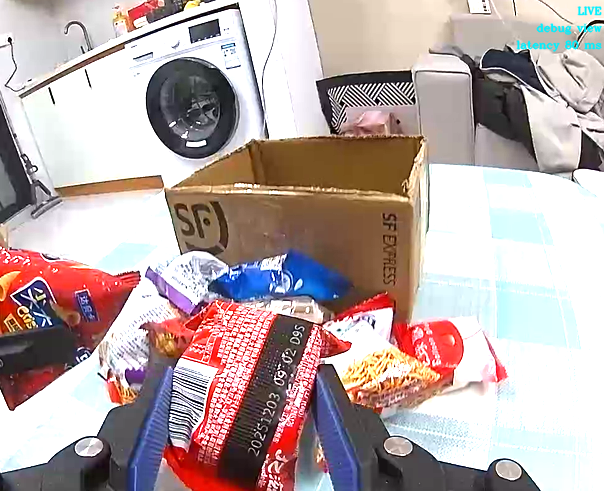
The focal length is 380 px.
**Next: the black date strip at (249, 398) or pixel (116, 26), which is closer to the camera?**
the black date strip at (249, 398)

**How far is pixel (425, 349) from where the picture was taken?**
233mm from the camera.

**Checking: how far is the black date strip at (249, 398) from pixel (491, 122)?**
Roughly 1293mm in a straight line.

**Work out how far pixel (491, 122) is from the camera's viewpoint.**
Approximately 1125mm.

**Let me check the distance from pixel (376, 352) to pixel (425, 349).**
It comes to 50mm.

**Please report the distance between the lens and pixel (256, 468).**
The depth is 102mm.

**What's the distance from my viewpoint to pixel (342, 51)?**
2021mm from the camera.

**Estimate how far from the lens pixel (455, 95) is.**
Roughly 1155mm.

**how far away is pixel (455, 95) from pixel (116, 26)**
I'd say 2233mm.

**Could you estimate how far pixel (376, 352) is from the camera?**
204mm from the camera.

